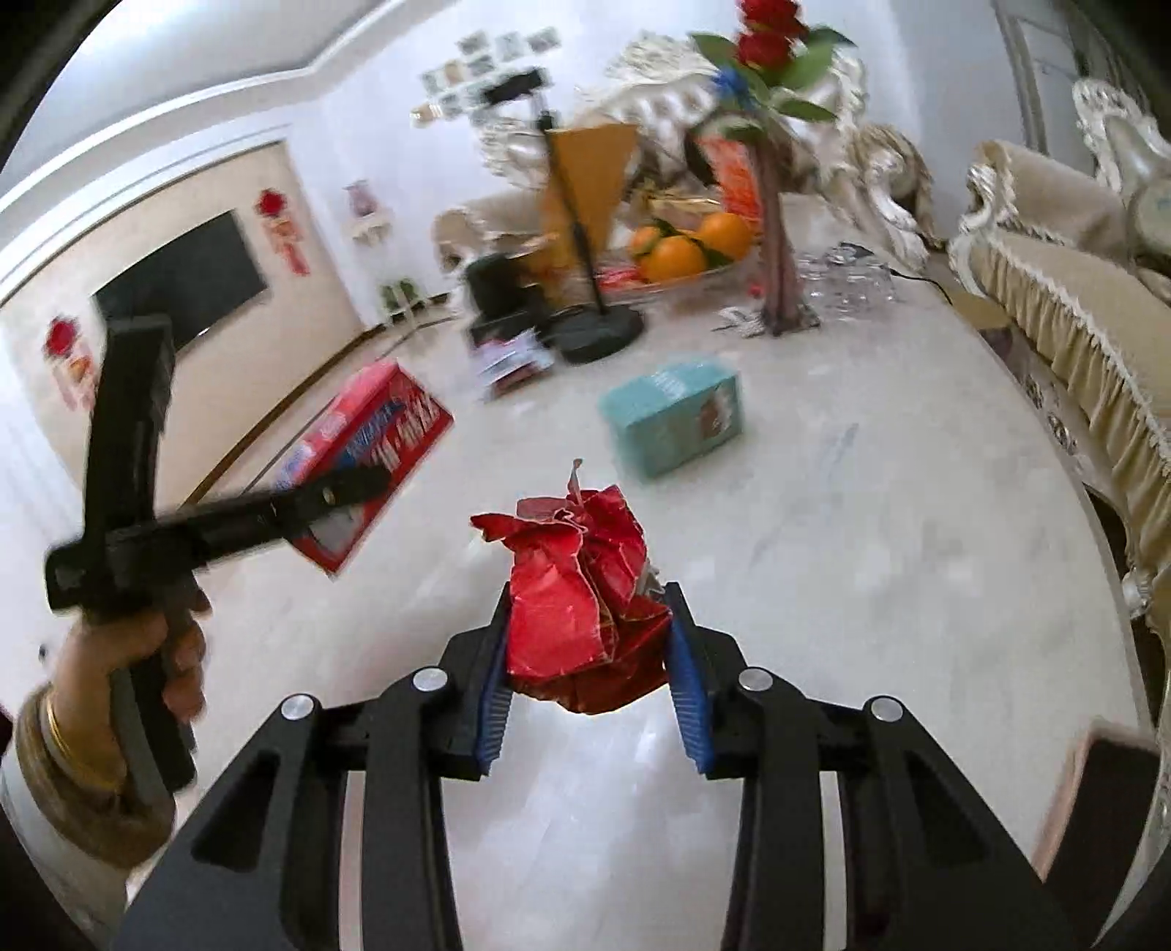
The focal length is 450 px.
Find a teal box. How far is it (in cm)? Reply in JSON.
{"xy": [664, 418], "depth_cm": 28.0}
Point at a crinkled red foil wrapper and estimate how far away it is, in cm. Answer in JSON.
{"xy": [587, 641], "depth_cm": 8.3}
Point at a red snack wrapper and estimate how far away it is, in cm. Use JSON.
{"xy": [384, 421], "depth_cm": 20.5}
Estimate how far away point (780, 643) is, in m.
0.189
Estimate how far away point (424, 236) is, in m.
2.887
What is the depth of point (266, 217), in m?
2.205
